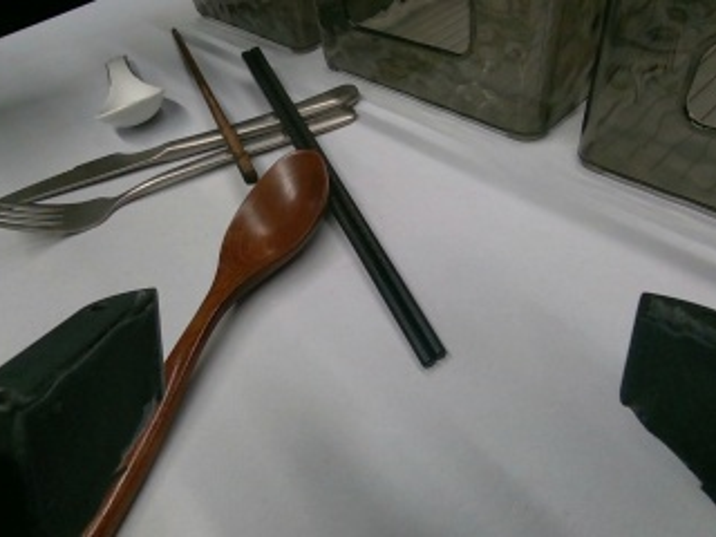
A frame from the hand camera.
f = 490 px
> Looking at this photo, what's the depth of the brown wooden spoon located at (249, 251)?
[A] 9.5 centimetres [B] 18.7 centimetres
B
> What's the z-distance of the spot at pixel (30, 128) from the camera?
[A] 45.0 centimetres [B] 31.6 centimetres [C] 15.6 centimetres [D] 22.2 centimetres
B
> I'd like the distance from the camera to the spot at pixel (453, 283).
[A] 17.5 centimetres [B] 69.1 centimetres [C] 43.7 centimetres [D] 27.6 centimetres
A
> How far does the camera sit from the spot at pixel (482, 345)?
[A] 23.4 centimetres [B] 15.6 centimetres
B
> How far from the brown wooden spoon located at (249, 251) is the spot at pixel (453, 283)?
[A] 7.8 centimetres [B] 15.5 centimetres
A
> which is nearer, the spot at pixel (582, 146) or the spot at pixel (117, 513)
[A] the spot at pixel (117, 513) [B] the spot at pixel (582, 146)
A
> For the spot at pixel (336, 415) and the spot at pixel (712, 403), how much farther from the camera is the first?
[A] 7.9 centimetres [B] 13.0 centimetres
A
